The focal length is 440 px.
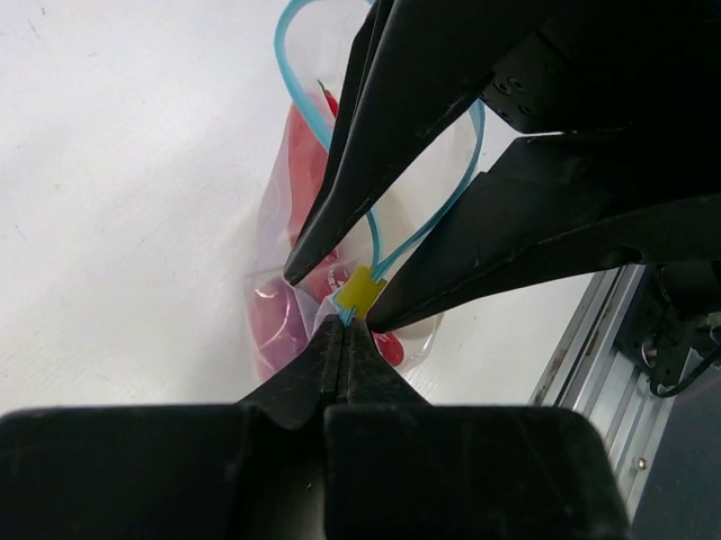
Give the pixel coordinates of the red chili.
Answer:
(308, 146)

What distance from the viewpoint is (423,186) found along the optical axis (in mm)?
401

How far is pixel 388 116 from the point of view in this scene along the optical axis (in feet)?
0.297

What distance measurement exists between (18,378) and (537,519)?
13.16 inches

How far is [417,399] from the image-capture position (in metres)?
0.079

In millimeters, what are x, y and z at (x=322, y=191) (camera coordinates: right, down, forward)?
(-12, -25, 130)

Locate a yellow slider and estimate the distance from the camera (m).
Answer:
(361, 290), 0.142 m

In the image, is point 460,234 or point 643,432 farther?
point 643,432

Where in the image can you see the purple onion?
(275, 326)

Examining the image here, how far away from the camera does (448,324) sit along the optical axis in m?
0.368

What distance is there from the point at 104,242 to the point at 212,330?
0.098m

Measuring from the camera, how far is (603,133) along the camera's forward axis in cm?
10.0

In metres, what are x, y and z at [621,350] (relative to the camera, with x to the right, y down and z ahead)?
(0.242, 0.070, 0.410)

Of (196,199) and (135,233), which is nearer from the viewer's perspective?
(135,233)

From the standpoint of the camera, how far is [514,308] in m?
0.391

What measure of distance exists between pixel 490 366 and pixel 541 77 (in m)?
0.296

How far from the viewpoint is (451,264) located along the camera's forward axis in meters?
0.121

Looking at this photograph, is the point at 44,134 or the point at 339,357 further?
the point at 44,134

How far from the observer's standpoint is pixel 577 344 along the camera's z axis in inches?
15.74

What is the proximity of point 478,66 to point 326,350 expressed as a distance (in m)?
0.070
